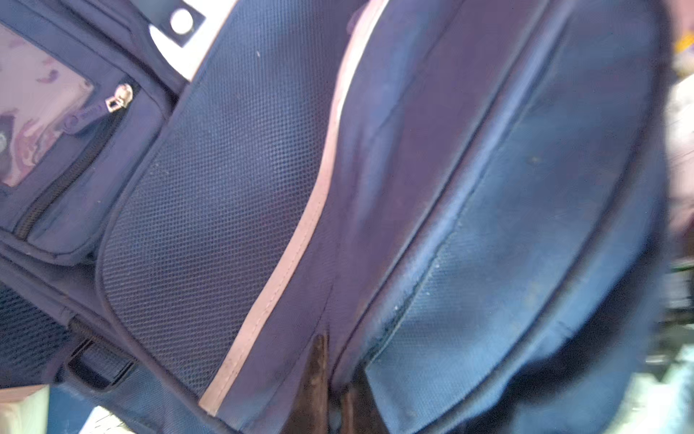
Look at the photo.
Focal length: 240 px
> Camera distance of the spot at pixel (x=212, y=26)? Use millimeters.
Roughly 143 millimeters.
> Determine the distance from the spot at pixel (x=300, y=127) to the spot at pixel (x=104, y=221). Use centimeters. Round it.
Roughly 13 centimeters.
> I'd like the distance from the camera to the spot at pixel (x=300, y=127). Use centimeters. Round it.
Roughly 12 centimeters.
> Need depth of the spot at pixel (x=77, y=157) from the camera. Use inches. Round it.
Roughly 6 inches.
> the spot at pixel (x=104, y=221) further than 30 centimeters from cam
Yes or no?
No.
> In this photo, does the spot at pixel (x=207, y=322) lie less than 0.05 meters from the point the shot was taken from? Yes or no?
No.
